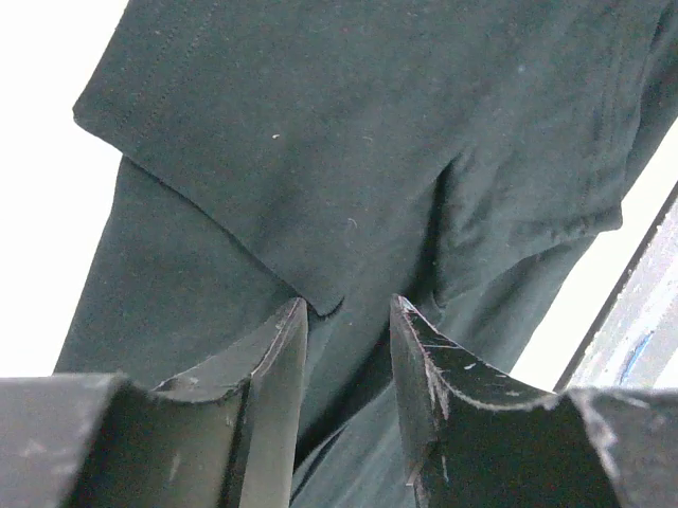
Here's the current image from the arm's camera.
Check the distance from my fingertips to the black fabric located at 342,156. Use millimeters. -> 61mm
